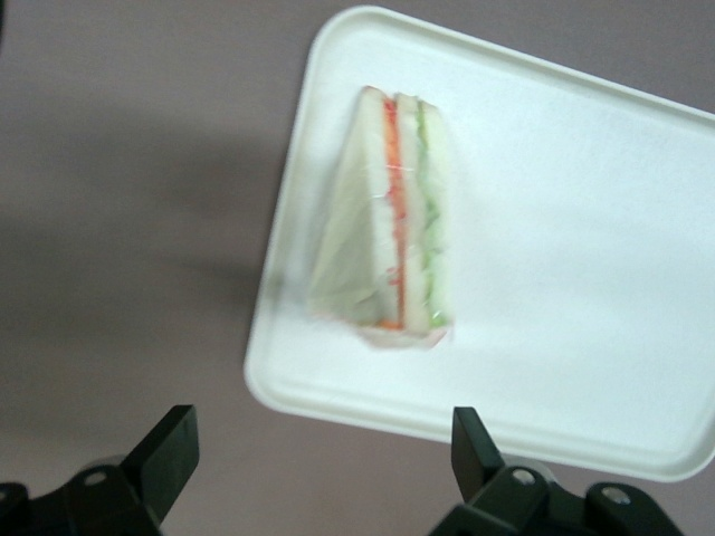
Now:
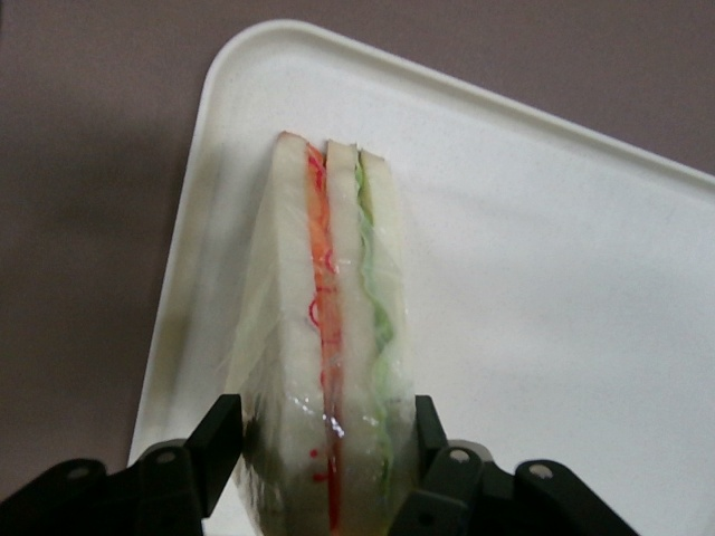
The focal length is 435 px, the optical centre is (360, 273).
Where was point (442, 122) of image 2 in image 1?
[477, 74]
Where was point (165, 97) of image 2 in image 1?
[283, 64]
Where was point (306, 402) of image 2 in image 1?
[385, 244]
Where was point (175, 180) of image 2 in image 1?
[289, 122]
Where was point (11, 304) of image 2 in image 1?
[183, 209]
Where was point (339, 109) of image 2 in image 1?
[401, 68]
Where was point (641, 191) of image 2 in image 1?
[638, 124]
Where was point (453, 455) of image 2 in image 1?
on the gripper
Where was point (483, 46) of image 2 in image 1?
[508, 15]
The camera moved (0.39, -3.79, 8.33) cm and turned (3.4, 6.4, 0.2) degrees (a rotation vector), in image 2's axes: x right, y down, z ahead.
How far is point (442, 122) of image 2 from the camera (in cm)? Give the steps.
In image 1: (477, 74)
Lens distortion: small
With the camera's turn undone = (477, 74) rotated by (-3.4, -6.4, -0.2) degrees = (423, 108)
Parallax in x = 423 − 442 = -19 px
Pixels from centre = 423 − 360 = 63 px
Depth = (focal length × move right − pixels from centre × move ahead) ÷ parallax = (435 × 0.39 − 63 × 8.33) ÷ (-19) = (169.65 − 524.79) ÷ (-19) = -355.14 ÷ (-19) = 18.7 cm
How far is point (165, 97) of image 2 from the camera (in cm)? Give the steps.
In image 1: (283, 64)
Lens distortion: small
With the camera's turn undone = (283, 64) rotated by (-3.4, -6.4, -0.2) degrees = (234, 90)
Parallax in x = 234 − 165 = 69 px
Pixels from centre = 234 − 360 = -126 px
Depth = (focal length × move right − pixels from centre × move ahead) ÷ parallax = (435 × 0.39 − (-126) × 8.33) ÷ 69 = (169.65 − (-1049.58)) ÷ 69 = 1219.23 ÷ 69 = 17.7 cm
